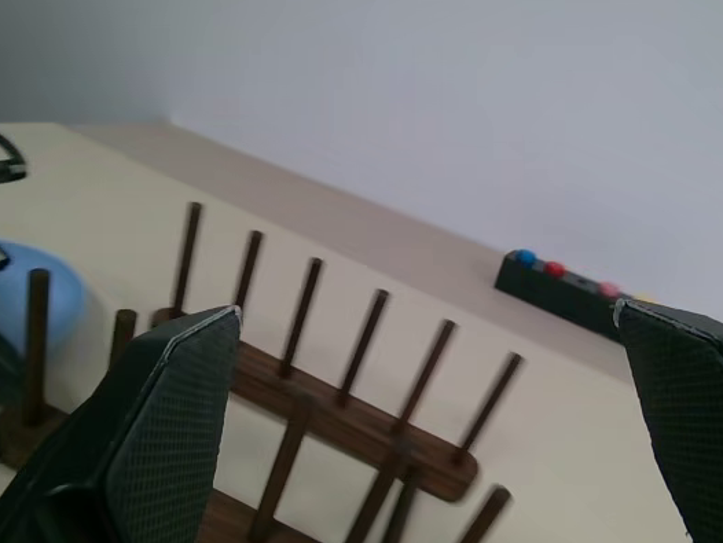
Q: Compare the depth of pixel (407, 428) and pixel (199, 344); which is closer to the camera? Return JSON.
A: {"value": "pixel (199, 344)"}
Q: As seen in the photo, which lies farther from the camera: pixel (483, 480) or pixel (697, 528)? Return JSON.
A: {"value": "pixel (483, 480)"}
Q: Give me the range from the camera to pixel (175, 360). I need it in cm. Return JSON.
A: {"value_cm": 7.4}
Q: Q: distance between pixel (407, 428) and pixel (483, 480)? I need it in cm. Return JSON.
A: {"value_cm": 5.1}
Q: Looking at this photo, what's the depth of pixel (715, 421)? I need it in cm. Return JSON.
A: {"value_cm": 7.1}
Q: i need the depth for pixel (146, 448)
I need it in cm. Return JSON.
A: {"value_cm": 6.5}
